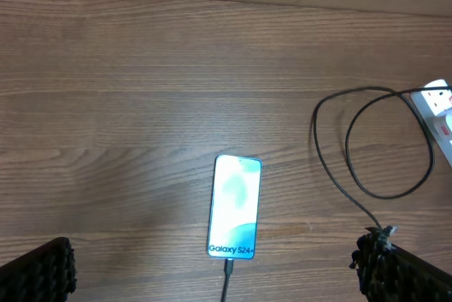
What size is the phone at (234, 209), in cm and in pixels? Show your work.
Real size: about 15.9 cm
Edge pixels: (230, 257), (240, 156)
Apparent size = sqrt((240 - 230)^2 + (257 - 156)^2) = 101 px
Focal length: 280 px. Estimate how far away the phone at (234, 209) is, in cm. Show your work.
Distance from the camera = focal length * real size / apparent size = 280 * 15.9 / 101 = 44.1 cm
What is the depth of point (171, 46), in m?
0.459
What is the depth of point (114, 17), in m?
0.448
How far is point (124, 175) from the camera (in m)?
0.425
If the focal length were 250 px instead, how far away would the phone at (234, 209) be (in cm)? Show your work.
Distance from the camera = focal length * real size / apparent size = 250 * 15.9 / 101 = 39.4 cm
